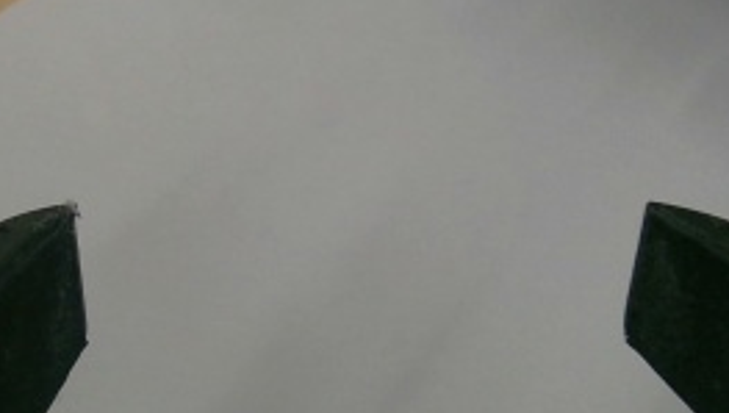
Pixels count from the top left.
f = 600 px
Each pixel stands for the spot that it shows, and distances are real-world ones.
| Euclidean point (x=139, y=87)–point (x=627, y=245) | 9.1 inches. |
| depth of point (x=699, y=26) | 11.7 inches. |
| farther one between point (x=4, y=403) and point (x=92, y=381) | Point (x=92, y=381). |
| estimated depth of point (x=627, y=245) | 9.2 inches. |
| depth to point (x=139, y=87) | 11.6 inches. |
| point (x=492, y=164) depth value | 10.1 inches. |
